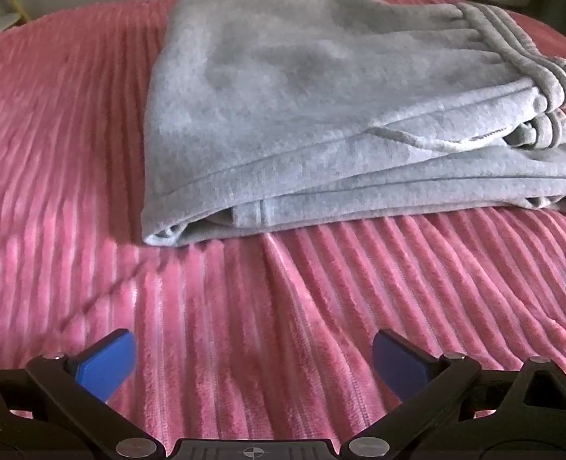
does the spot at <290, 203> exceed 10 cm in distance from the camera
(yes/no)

Yes.

